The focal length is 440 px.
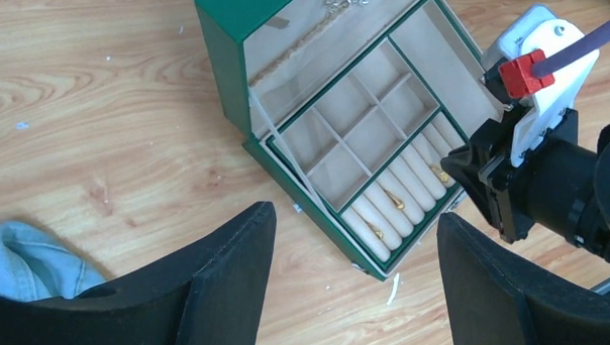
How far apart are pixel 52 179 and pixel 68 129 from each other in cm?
4.1

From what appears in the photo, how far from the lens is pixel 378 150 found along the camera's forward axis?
398mm

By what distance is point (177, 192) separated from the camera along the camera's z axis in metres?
0.40

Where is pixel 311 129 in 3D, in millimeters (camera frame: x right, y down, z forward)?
(7, -37, 378)

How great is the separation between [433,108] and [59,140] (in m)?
0.32

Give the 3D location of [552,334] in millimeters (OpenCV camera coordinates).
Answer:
(35, 23, 57)

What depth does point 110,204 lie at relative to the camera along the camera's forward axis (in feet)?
1.26

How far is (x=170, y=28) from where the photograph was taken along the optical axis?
39.5cm

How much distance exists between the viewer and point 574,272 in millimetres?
522

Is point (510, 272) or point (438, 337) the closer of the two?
point (510, 272)

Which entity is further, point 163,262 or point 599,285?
point 599,285

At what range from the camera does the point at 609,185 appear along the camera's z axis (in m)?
0.17

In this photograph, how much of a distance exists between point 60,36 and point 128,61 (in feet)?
0.17

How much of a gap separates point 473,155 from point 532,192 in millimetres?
44

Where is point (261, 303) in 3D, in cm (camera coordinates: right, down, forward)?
(-1.3, 3.9, 13.3)

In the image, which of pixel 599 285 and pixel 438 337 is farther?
pixel 599 285

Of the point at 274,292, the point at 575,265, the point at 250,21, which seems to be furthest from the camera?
the point at 575,265

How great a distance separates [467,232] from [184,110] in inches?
13.02

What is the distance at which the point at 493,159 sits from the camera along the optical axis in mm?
252

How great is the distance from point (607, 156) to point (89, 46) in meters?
0.38

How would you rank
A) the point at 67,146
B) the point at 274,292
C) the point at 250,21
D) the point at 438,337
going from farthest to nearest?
the point at 438,337, the point at 274,292, the point at 67,146, the point at 250,21

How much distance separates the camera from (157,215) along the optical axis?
394 mm

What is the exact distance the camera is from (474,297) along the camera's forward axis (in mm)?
96
